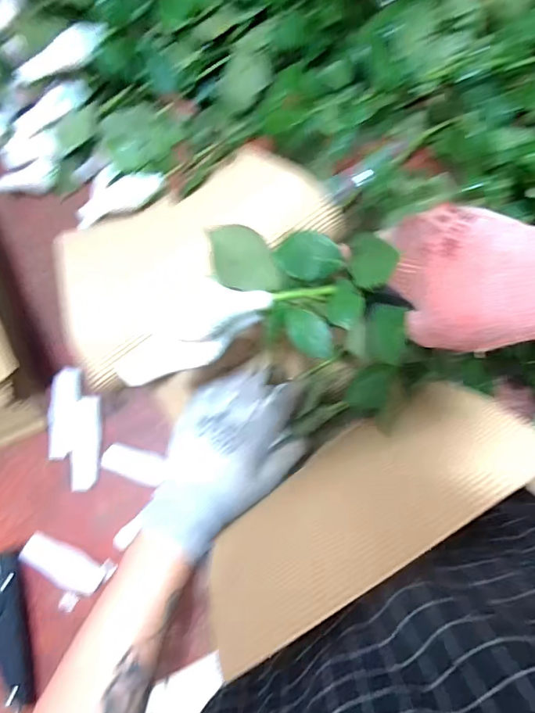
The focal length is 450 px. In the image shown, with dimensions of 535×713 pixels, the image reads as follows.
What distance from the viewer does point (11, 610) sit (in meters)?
0.477

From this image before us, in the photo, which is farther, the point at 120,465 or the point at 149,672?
the point at 120,465

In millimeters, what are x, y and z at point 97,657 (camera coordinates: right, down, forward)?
(-113, 200, 302)

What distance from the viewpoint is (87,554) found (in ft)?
1.635

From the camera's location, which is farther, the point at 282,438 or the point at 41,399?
the point at 41,399

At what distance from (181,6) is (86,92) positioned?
13.1 centimetres

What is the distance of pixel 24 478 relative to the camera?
19.85 inches

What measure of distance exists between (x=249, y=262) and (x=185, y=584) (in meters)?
0.238

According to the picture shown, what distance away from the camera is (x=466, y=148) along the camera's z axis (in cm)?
45.0

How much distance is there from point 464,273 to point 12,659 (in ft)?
1.869

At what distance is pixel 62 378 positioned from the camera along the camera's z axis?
0.486 meters

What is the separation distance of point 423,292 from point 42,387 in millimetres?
444

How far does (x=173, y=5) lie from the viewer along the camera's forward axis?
0.465 metres

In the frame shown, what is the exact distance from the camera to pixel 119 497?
1.641 feet

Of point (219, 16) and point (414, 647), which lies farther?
point (219, 16)

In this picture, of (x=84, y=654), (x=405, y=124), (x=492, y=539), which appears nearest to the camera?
(x=492, y=539)

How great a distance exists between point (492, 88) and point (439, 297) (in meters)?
0.390

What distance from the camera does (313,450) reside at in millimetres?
386

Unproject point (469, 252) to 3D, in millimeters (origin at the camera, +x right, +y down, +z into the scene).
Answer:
(98, -50, 221)

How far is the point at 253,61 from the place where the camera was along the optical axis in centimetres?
47.2

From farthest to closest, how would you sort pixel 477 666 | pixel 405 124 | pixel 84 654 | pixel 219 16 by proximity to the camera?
pixel 405 124, pixel 219 16, pixel 84 654, pixel 477 666

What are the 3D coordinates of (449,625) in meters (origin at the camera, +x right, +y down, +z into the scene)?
(0.079, 0.117, 0.198)

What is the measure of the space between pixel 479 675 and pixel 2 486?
19.71 inches
